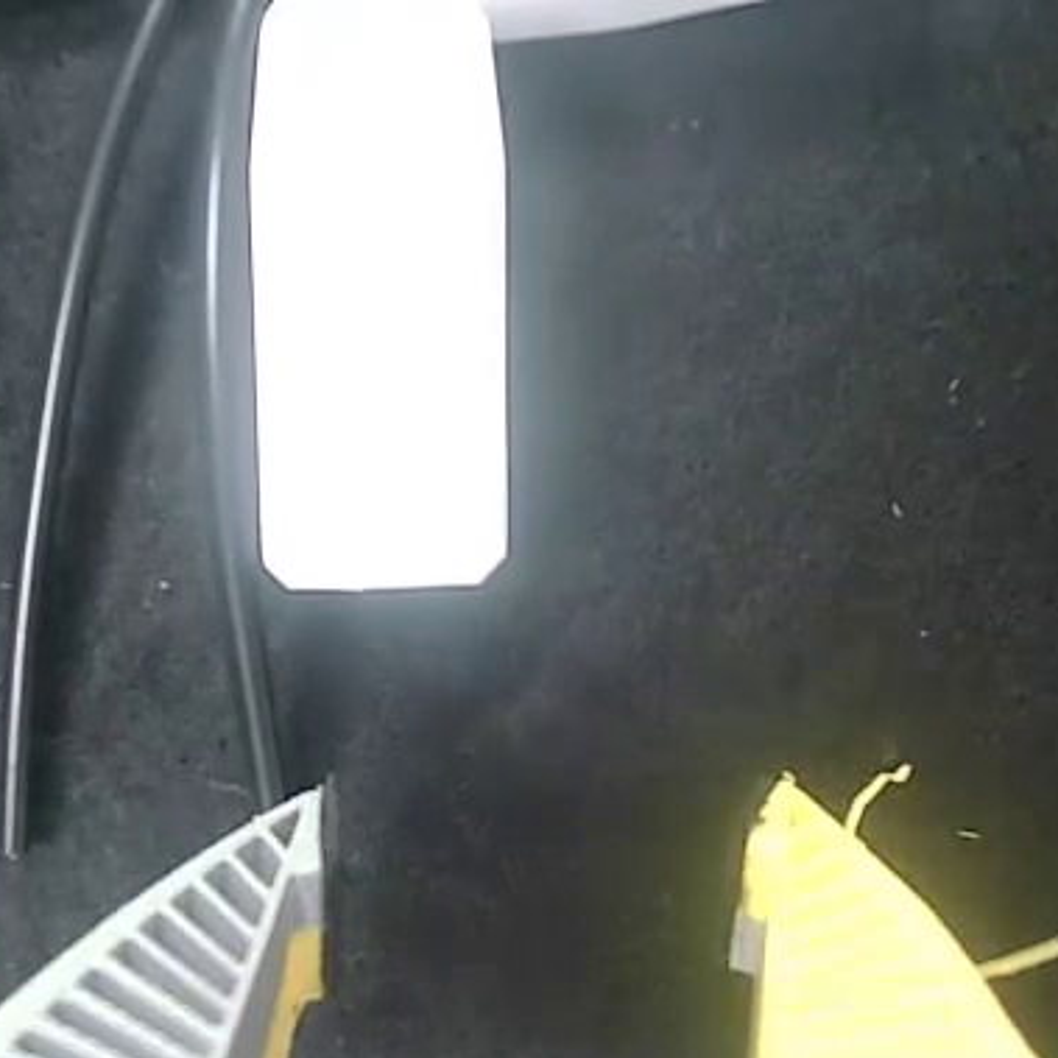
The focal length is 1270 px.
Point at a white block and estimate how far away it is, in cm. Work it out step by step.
Pixel: (378, 294)
Edges: (252, 297), (503, 290)
Size in pixels = sqrt((503 - 252)**2 + (297 - 290)**2) = 251 px
Real size ~ 2.1 cm
Depth = focal length * real size / size in pixels = 1270 * 2.1 / 251 = 10.6 cm
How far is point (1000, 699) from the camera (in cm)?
13.9
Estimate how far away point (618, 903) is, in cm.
14.1
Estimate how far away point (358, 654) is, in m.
0.139
